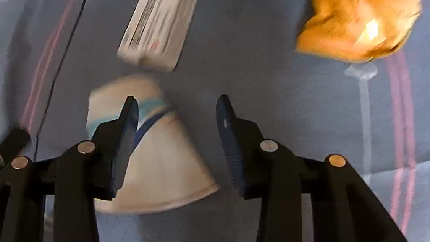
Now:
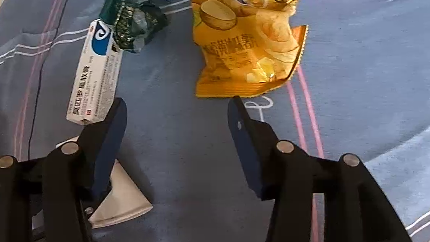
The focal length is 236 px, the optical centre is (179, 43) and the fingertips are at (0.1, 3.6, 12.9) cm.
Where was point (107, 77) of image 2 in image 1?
[183, 8]
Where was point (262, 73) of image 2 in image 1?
[374, 36]
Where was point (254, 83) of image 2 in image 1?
[363, 45]
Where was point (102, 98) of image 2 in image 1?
[174, 32]
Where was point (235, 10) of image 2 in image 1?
out of view
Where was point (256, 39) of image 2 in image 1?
out of view
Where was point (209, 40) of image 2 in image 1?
out of view
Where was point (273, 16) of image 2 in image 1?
out of view
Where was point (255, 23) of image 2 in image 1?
out of view
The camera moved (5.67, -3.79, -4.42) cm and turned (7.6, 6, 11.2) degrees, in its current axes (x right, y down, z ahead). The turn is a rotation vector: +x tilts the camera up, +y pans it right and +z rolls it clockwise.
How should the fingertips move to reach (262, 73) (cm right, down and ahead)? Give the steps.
Same point in image 1: (374, 36)
Lens distortion: too large to triangulate
Depth by eye ~ 19.0 cm
Right of the camera ~ 7.0 cm
Down from the camera ~ 2.6 cm
From the fingertips = (right, down, depth) - fingertips = (7.0, 2.6, 19.0) - (0.1, 3.6, 12.9) = (6.9, -1.0, 6.1) cm
Between the fingers? no
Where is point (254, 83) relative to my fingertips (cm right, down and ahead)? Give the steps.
Same point in image 1: (363, 45)
Lens distortion: too large to triangulate
Depth by eye ~ 19.5 cm
Right of the camera ~ 6.5 cm
Down from the camera ~ 3.5 cm
From the fingertips = (right, down, depth) - fingertips = (6.5, 3.5, 19.5) - (0.1, 3.6, 12.9) = (6.4, -0.1, 6.6) cm
Between the fingers? no
